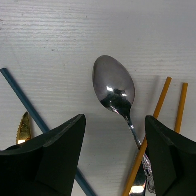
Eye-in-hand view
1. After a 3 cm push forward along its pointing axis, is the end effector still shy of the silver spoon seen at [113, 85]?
no
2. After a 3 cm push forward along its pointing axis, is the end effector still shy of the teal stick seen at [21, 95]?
no
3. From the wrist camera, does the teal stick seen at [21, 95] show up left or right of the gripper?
left
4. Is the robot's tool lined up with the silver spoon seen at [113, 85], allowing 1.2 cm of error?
no
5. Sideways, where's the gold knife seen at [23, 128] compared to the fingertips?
left by 8.5 cm
